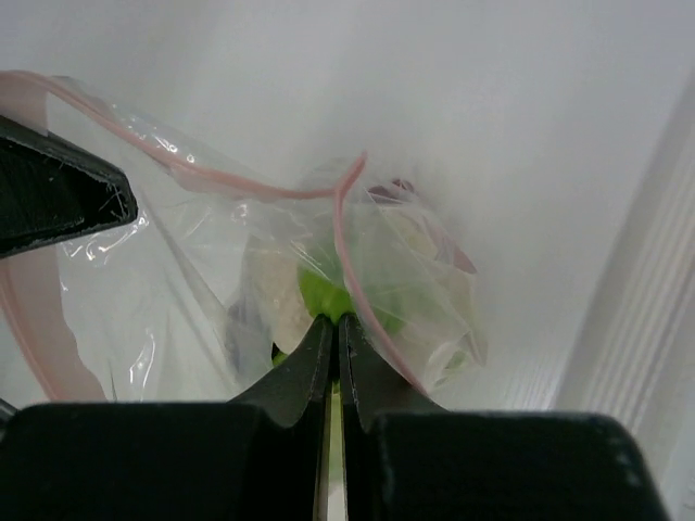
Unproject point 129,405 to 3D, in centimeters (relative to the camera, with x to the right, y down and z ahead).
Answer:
(-1.7, 1.1, 3.4)

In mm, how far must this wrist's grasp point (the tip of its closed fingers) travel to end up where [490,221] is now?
233

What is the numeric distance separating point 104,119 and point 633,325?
1.712 feet

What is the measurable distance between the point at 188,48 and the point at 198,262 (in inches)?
9.10

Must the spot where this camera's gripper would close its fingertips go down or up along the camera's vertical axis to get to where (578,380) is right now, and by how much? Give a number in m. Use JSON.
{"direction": "down", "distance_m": 0.065}

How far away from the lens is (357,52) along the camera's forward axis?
0.40m

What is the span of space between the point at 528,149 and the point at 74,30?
0.51 metres

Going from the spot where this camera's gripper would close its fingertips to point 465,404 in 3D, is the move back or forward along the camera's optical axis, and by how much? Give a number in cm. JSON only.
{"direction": "forward", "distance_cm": 17.2}

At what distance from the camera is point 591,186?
1.085 ft

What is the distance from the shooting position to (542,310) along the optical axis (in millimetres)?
322

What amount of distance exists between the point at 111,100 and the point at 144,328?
0.25 m

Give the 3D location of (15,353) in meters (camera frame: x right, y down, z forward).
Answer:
(-0.327, 0.088, 0.415)

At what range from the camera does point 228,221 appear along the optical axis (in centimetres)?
39.0

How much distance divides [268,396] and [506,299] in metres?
0.28

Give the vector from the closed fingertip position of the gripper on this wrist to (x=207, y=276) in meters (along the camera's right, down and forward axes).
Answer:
(-0.124, -0.009, 0.240)

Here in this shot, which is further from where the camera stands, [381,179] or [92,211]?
[381,179]

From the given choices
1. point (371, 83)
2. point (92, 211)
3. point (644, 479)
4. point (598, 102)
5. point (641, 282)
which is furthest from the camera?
point (371, 83)

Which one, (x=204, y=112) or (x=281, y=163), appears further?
(x=204, y=112)

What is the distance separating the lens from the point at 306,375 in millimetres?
91

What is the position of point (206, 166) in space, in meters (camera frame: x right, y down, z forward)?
(-0.135, -0.094, 0.408)

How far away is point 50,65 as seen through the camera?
0.48 m

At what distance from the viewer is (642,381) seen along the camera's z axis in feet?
0.98

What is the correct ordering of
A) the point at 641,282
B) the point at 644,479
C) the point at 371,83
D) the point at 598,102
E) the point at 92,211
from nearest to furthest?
1. the point at 644,479
2. the point at 92,211
3. the point at 641,282
4. the point at 598,102
5. the point at 371,83

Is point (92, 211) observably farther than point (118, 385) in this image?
No

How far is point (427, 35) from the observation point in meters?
0.39

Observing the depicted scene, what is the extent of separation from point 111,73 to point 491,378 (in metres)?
0.49

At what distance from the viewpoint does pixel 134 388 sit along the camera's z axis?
391 mm
